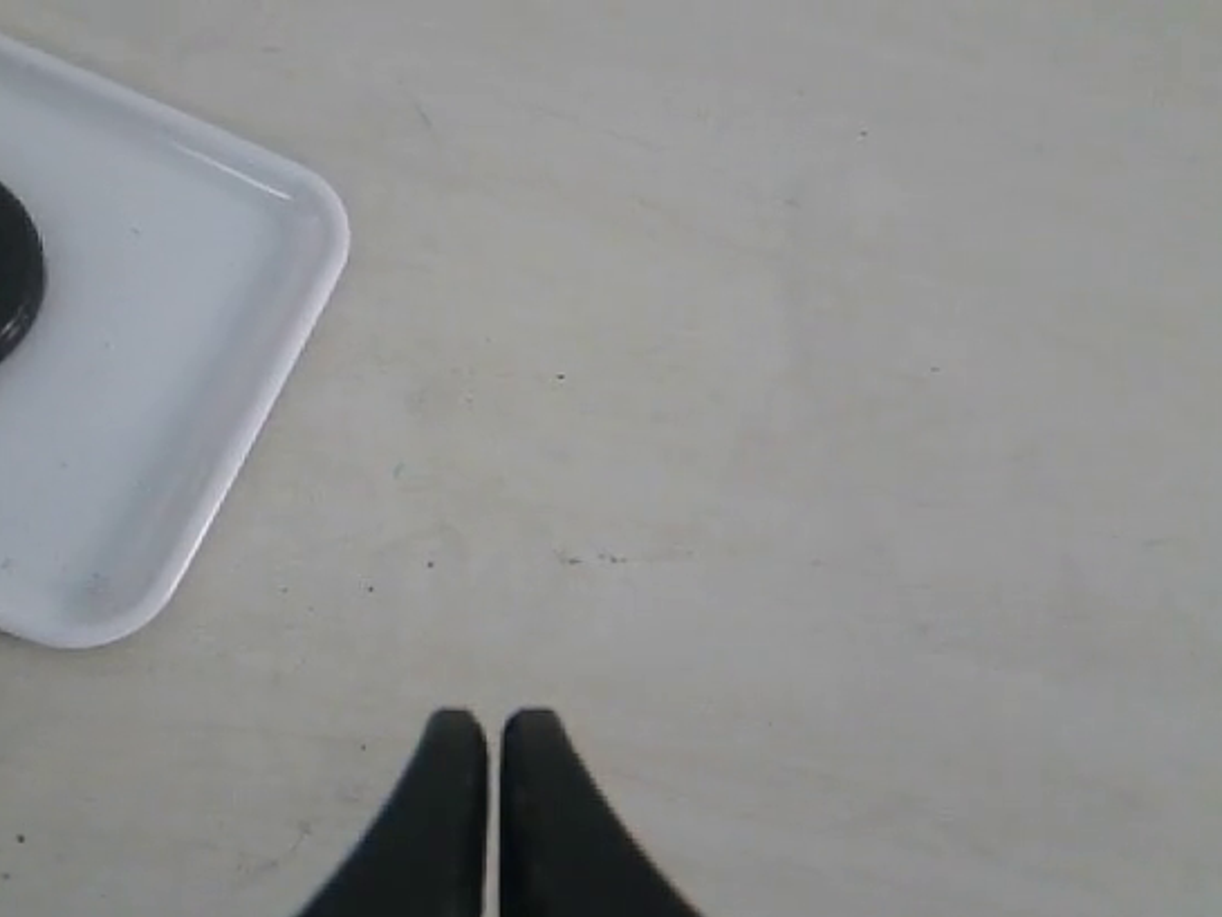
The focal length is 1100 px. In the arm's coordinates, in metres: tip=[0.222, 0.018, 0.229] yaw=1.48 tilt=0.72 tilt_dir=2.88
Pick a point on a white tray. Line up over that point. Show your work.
White tray: at (41, 498)
Going straight down, the gripper lands at: (379, 860)
Gap right in the picture ~ -0.113 m
Gap up in the picture ~ 0.109 m
Picture right, in the arm's axes = (cos(yaw), sin(yaw)) = (cos(1.48), sin(1.48)) = (0.091, 0.996)
Picture up, in the arm's axes = (-sin(yaw), cos(yaw)) = (-0.996, 0.091)
Move = gap right * picture right + gap up * picture up = -0.113 * (0.091, 0.996) + 0.109 * (-0.996, 0.091) = (-0.119, -0.103) m
New position = tip + move = (0.222, 0.018) + (-0.119, -0.103) = (0.103, -0.085) m
Length of the move = sqrt((-0.119)**2 + (-0.103)**2) = 0.157 m
Lined up before moving (within 0.02 m)? 0.157 >= 0.02, so no
